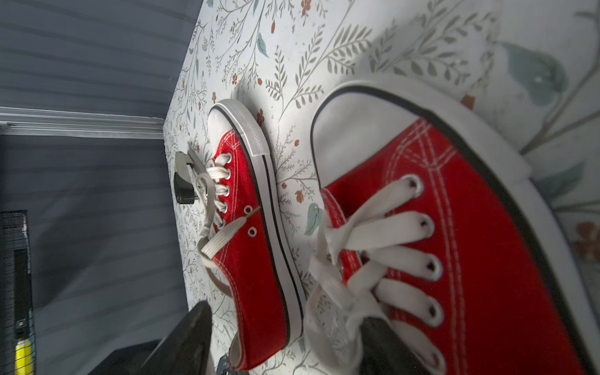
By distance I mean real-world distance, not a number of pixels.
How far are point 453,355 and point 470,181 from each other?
2.49 inches

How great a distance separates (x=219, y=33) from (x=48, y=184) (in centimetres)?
56.9

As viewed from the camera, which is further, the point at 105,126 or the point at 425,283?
the point at 105,126

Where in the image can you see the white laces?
(375, 231)

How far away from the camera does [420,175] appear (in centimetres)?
10.4

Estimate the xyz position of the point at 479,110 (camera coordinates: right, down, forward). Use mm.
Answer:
(84, -34, 114)

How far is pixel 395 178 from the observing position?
113 millimetres

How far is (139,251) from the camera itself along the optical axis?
1.951ft

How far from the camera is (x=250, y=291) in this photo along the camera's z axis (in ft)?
0.642

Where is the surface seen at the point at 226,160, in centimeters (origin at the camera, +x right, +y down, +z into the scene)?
(-7.3, -2.5, 22.2)

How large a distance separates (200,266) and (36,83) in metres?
0.503

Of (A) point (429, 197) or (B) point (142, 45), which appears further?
(B) point (142, 45)

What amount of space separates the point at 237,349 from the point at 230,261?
0.067m

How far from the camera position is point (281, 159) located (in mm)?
235

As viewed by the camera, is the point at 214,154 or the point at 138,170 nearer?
the point at 214,154

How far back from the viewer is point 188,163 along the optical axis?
41.7 cm

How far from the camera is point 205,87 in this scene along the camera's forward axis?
374 mm

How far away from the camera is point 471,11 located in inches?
4.44
